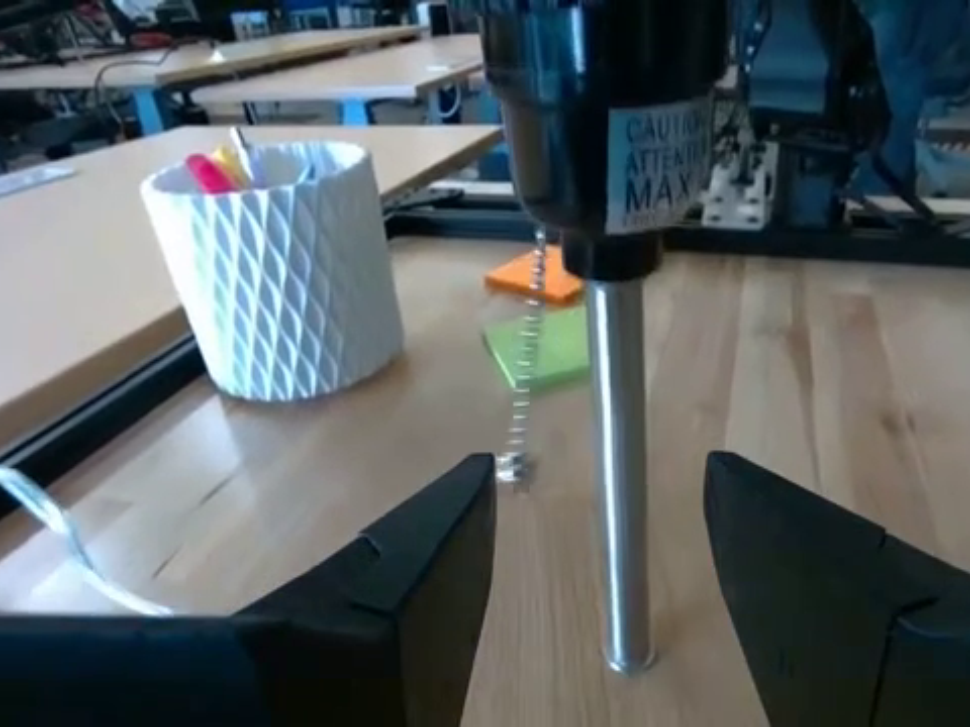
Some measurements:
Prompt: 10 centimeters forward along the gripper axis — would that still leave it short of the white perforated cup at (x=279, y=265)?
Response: Yep.

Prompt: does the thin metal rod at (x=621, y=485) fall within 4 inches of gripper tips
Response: Yep.

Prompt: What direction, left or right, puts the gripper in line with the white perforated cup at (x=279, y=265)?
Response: Left.

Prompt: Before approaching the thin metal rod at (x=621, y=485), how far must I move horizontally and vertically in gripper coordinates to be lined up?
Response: Right: 0.8 centimeters; down: 3.0 centimeters.

